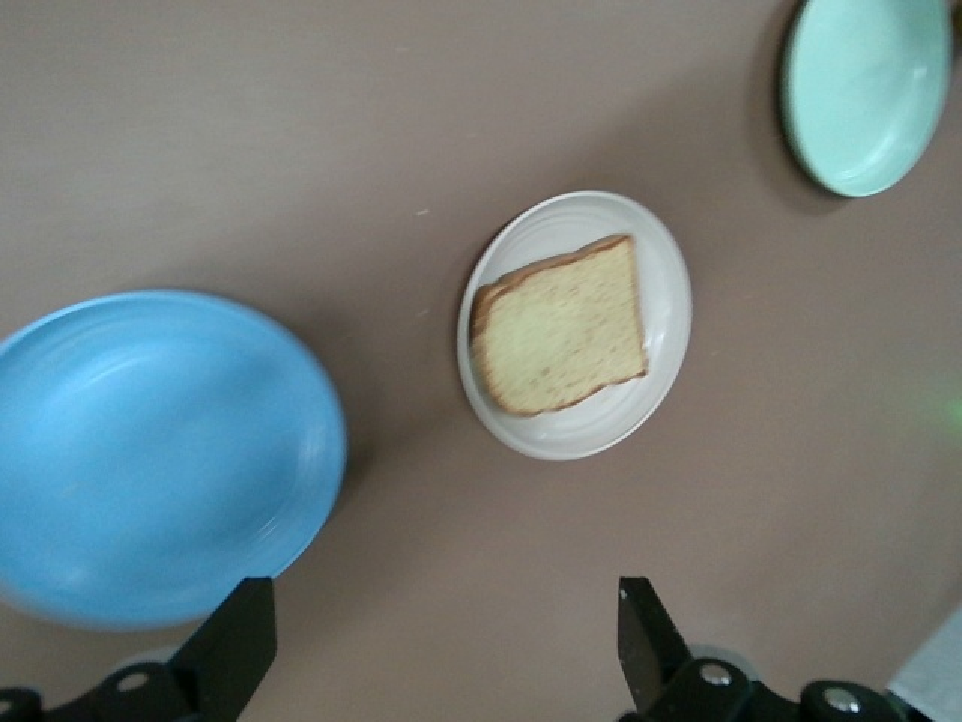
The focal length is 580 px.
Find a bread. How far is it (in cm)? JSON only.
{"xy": [556, 330], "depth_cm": 42.5}
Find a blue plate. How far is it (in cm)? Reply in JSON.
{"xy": [175, 439], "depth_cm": 34.5}
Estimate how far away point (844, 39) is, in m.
0.494
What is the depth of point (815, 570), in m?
0.661
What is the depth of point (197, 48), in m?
0.316
